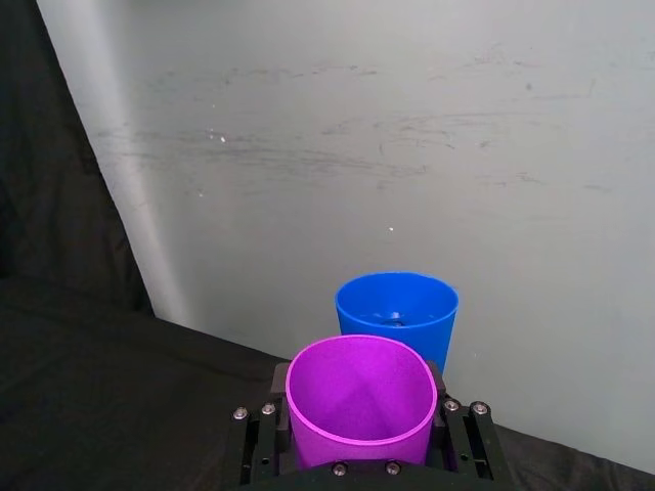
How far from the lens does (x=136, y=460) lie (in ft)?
1.115

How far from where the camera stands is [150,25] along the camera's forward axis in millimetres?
702

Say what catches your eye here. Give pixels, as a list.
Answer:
- blue cup [396, 306]

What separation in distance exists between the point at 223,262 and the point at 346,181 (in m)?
0.362

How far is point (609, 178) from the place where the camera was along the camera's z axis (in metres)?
0.485

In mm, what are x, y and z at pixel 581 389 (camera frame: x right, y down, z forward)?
(393, 221, 615)

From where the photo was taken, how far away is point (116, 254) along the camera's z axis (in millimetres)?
847

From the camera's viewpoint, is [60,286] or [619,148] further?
[60,286]

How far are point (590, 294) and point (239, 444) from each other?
0.578 m

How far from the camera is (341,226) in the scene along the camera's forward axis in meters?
0.691

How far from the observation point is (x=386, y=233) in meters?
0.657

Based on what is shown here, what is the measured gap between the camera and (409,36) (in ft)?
1.716

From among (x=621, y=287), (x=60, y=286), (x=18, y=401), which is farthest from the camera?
(x=60, y=286)

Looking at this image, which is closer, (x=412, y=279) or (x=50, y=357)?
(x=412, y=279)

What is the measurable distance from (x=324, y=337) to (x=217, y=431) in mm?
477

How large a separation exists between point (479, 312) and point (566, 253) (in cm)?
15.9

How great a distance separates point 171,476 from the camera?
1.065 feet

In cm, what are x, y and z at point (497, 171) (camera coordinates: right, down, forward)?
(23.1, -10.1, 54.1)
